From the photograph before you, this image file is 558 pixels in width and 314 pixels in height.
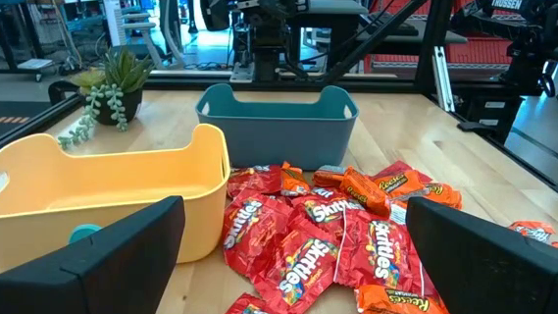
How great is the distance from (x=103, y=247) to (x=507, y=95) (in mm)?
887

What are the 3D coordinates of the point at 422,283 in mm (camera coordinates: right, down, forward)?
(114, 101, 255)

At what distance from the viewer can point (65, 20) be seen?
320.3 centimetres

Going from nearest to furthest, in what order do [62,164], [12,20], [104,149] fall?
[62,164]
[104,149]
[12,20]

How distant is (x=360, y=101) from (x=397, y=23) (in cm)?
17.2

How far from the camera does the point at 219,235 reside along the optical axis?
0.926 feet

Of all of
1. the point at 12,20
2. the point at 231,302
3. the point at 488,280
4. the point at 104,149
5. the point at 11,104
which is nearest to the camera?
the point at 488,280

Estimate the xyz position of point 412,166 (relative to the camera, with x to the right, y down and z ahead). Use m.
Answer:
(0.183, 0.013, 0.440)

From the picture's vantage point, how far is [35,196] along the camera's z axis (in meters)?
0.31

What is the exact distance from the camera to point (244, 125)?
1.205 ft

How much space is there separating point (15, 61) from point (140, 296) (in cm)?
430.7

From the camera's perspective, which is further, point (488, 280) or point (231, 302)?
point (231, 302)

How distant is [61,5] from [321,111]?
12.495 feet

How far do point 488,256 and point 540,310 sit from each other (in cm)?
1.4

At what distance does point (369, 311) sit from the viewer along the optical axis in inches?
8.50

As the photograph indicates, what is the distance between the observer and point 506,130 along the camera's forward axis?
725 mm

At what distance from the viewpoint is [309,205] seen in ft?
1.02

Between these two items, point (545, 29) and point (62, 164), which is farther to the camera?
point (545, 29)

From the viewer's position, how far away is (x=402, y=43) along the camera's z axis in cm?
85.0

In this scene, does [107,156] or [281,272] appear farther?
[107,156]

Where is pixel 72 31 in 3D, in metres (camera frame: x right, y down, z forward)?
(-2.180, -1.317, 3.265)

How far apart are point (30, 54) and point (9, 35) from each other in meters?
0.24

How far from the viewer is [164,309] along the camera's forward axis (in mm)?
237
